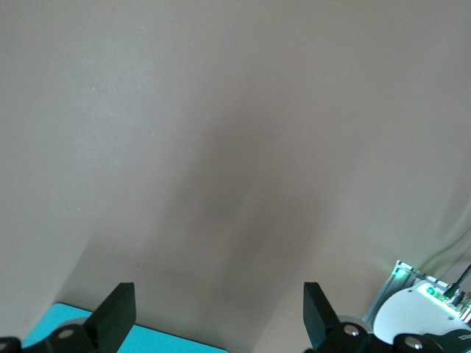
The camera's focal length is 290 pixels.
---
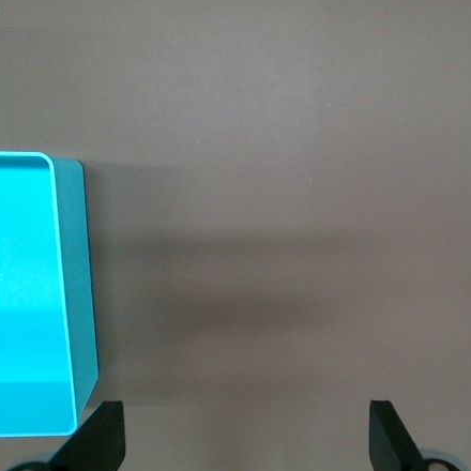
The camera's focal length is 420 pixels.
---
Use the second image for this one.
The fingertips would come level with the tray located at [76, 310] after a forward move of 12.3 inches.
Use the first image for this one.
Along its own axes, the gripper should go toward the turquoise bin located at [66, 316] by 9.1 inches left and 5.9 inches down.
